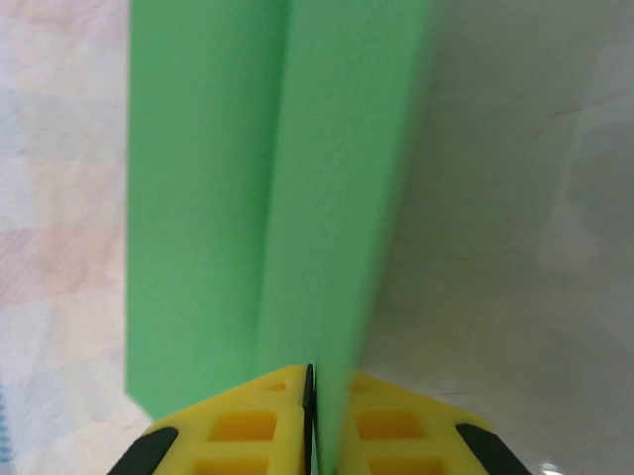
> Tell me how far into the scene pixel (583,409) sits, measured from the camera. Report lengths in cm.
8.0 centimetres
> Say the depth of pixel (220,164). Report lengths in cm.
14.5 centimetres
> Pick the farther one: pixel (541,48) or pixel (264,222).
pixel (264,222)
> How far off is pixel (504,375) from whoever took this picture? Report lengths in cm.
8.9 centimetres
